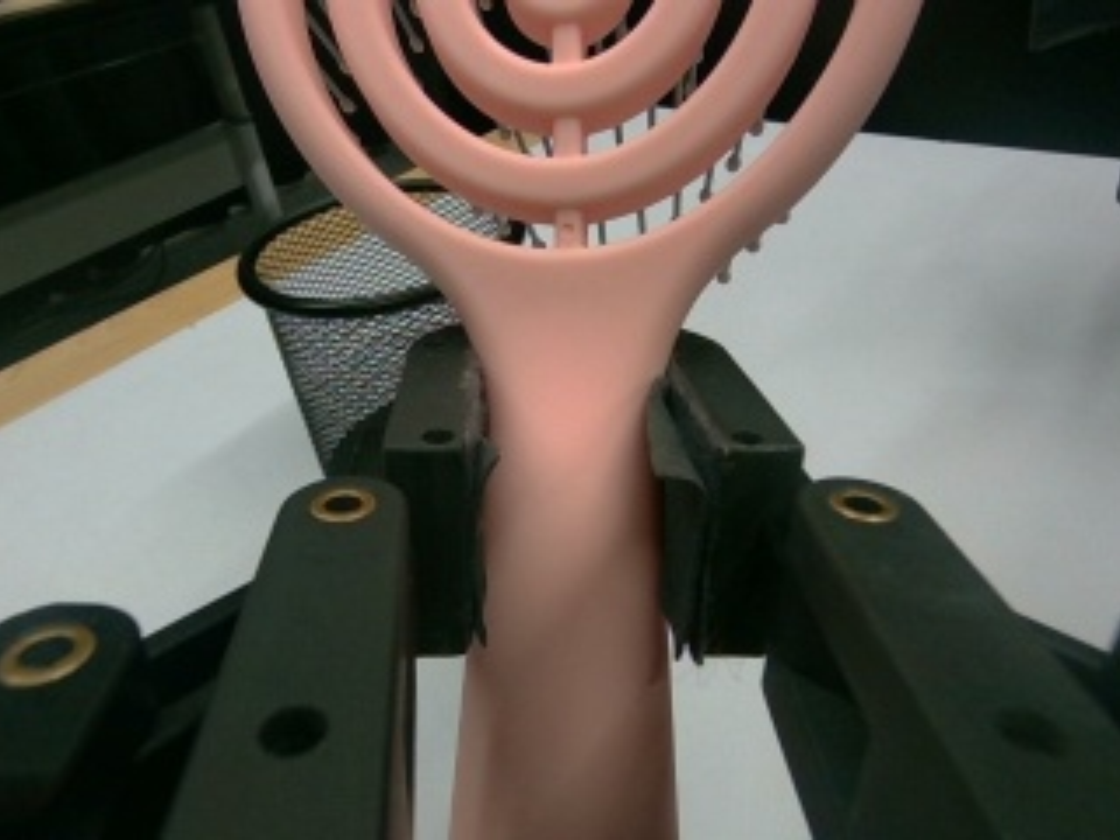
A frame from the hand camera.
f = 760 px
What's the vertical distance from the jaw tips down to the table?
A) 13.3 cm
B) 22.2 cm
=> A
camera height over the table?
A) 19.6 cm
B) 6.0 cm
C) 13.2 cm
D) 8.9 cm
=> A
